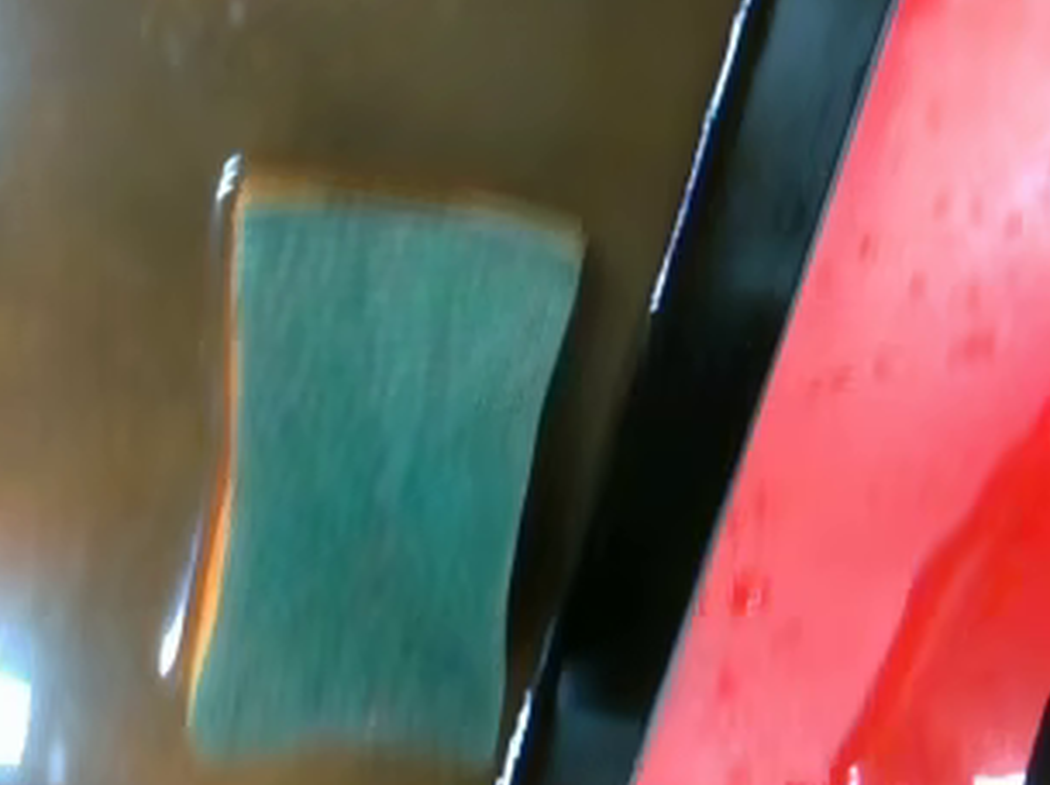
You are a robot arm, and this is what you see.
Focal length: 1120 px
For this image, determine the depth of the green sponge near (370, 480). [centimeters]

17.6cm.

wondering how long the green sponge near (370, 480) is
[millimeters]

92mm.

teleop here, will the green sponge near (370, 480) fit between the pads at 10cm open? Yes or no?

Yes.

